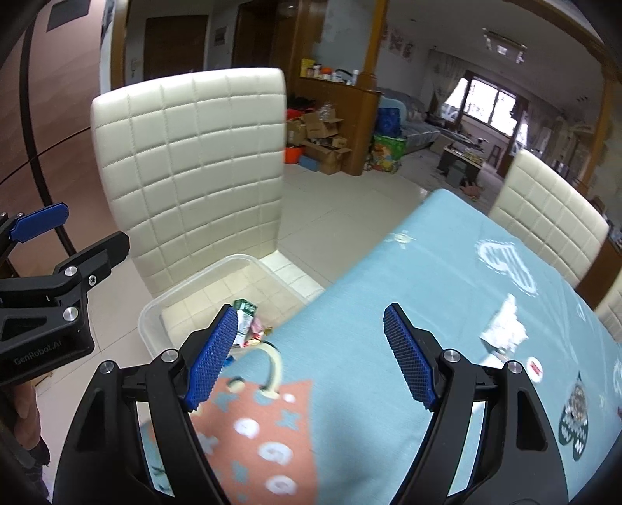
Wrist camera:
[INFO] viewer distance to the point at (495,128): 3.67 metres.
[INFO] viewer distance to the point at (359,147): 2.09 metres.
[INFO] viewer distance to the point at (178,210): 0.41 metres.
[INFO] viewer distance to the point at (460,119): 4.12 metres.
[INFO] viewer distance to the point at (307,174): 2.13 metres.
[INFO] viewer distance to the point at (393,251): 0.31 metres.
